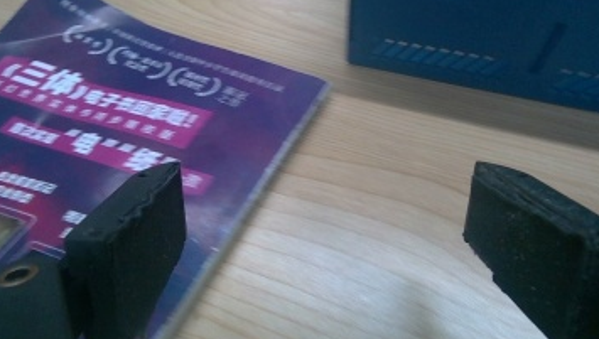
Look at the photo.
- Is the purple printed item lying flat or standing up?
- It is lying flat on the table.
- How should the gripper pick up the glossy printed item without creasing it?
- Grip it gently by an edge.
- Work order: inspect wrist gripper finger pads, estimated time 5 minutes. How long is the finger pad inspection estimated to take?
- 5 minutes
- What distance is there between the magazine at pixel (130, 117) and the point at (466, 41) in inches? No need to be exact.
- 6 inches
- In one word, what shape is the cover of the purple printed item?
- Rectangular
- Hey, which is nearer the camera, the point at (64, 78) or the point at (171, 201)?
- the point at (171, 201)
